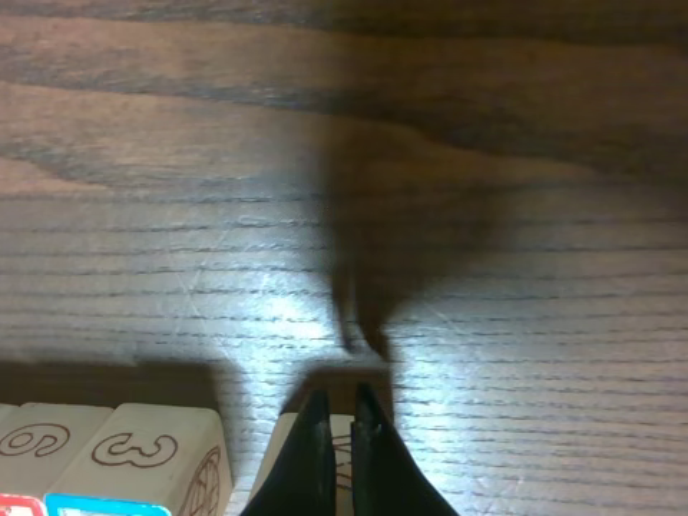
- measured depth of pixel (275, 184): 9.8 centimetres
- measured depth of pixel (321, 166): 9.6 centimetres
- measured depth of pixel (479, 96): 8.8 centimetres
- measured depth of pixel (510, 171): 9.2 centimetres
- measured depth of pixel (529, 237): 9.6 centimetres
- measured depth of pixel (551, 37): 8.3 centimetres
